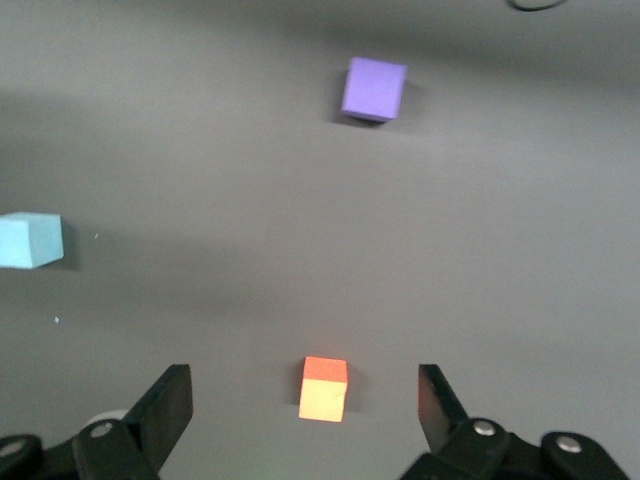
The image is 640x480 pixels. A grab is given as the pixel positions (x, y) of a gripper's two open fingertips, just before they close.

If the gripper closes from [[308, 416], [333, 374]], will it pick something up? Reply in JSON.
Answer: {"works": false, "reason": "finger_hits_object"}

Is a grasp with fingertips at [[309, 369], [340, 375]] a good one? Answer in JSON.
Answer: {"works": false, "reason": "too_narrow"}

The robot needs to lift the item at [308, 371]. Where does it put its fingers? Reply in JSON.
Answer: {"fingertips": [[295, 384], [350, 391]]}

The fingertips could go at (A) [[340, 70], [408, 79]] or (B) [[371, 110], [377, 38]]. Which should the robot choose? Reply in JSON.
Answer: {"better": "A", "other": "finger_hits_object"}

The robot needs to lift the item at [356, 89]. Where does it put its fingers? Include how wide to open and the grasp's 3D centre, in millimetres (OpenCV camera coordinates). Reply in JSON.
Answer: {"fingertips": [[338, 86], [403, 98]], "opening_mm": 82, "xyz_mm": [60, -185, 480]}

